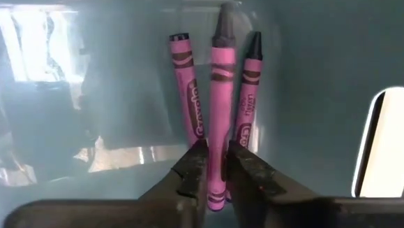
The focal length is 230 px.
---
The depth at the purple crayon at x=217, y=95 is 8.7 cm.
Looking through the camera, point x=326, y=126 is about 9.6 cm away.
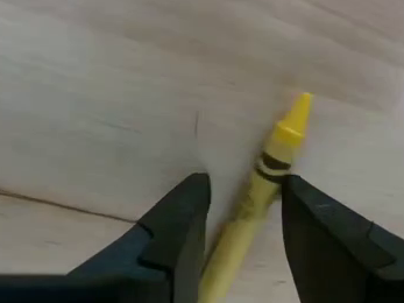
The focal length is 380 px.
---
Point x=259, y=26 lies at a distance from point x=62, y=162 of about 5.9 cm.
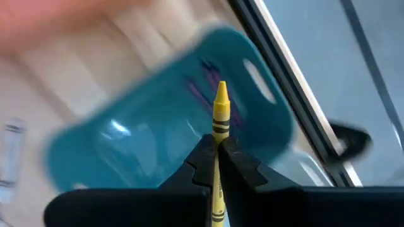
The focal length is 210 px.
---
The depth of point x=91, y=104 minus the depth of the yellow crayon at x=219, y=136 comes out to 13.4 cm.
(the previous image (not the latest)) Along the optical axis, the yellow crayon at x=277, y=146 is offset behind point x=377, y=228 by 2.4 cm.
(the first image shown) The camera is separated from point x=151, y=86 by 10.1 cm.
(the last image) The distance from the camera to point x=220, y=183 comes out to 9.9 cm.
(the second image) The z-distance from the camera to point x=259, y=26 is 8.5 cm.
